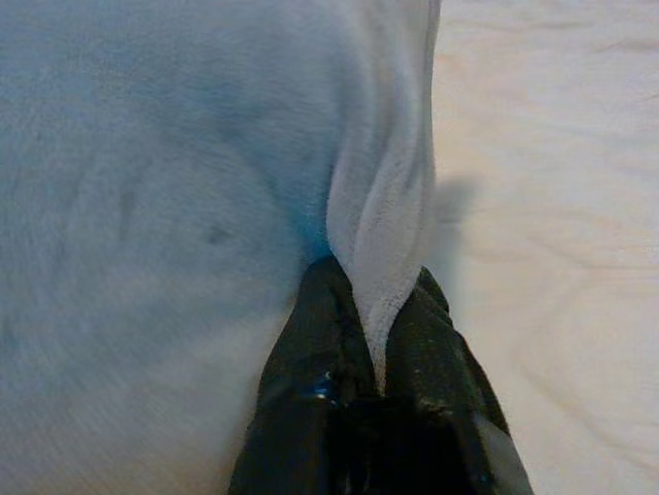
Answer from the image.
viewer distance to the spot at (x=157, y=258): 83 mm
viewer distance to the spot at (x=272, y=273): 89 mm
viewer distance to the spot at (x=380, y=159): 83 mm
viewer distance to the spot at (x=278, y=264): 90 mm
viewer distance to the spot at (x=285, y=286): 89 mm
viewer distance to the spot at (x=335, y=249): 83 mm
